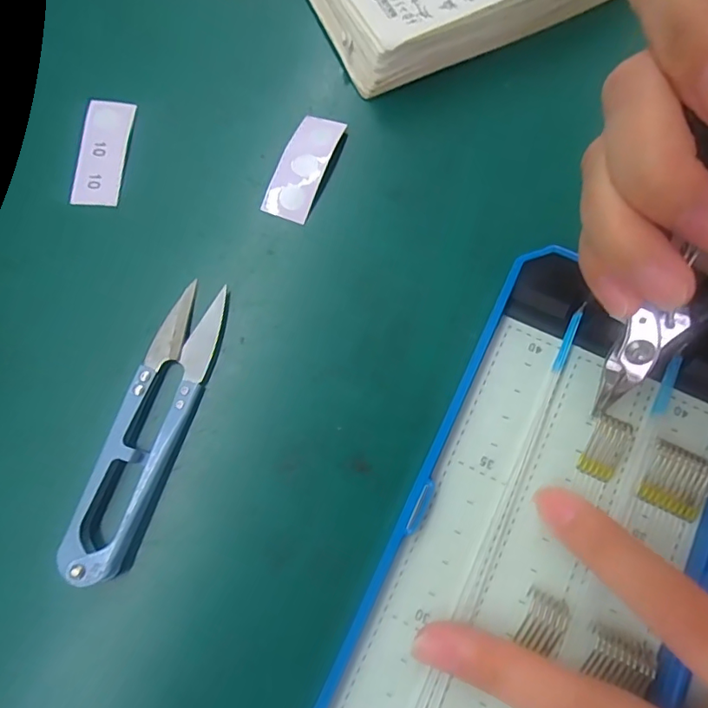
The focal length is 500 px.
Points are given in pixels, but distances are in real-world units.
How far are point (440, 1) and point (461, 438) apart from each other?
0.17 meters

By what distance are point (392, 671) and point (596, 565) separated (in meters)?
0.07

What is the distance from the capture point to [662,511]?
0.526 feet

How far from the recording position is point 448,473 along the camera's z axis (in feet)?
0.54

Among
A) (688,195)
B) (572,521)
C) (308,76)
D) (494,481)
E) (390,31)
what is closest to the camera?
(688,195)

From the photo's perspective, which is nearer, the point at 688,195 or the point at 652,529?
the point at 688,195

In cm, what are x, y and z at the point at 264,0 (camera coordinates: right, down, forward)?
(-3.9, -15.5, 22.1)

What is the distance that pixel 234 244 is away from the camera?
0.626ft

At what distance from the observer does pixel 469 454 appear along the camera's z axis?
16.7cm

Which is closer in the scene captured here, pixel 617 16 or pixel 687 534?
pixel 687 534

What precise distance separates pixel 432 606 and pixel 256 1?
25.1 centimetres

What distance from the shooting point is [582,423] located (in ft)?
0.55

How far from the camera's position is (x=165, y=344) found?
6.97 inches

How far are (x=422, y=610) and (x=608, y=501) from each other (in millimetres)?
68

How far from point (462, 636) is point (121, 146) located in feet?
0.70

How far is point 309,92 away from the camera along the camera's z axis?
0.21 meters

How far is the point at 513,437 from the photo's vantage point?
0.17 m

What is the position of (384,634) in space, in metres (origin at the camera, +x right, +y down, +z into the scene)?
(0.009, 0.085, 0.153)

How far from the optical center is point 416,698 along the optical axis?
0.489 ft

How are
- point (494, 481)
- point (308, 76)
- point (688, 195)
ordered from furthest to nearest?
point (308, 76), point (494, 481), point (688, 195)

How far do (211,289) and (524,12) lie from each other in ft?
0.54

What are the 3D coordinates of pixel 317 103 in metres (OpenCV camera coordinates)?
(-0.015, -0.103, 0.208)

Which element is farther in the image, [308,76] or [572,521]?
[308,76]
